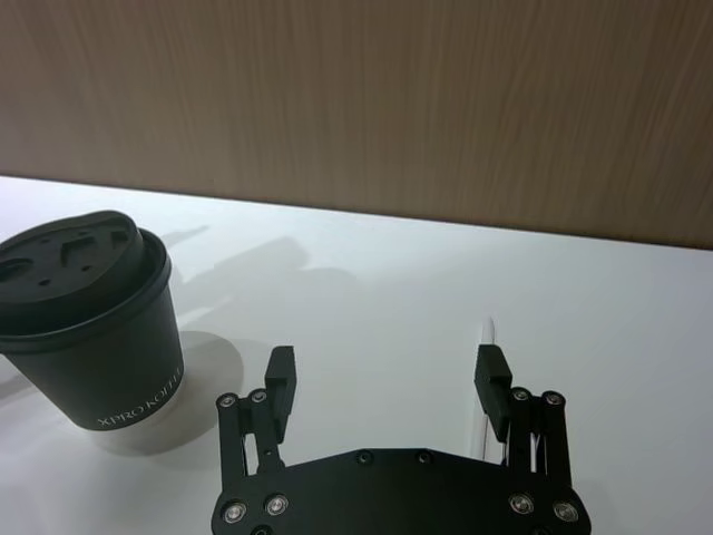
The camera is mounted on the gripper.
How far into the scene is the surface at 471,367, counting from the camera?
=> About 29.4 cm.
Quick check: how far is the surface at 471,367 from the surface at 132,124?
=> About 40.5 cm.
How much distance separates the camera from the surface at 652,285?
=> About 36.0 cm.
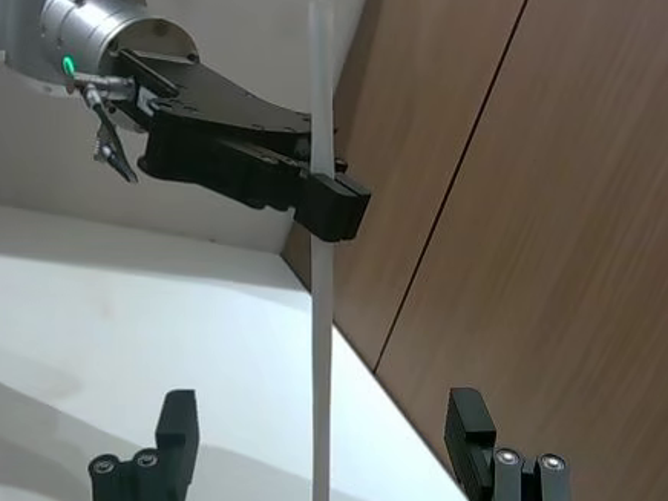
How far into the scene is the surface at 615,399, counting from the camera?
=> About 43.5 cm.
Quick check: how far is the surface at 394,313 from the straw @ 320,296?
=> About 48.2 cm.
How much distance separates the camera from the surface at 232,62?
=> About 84.2 cm.
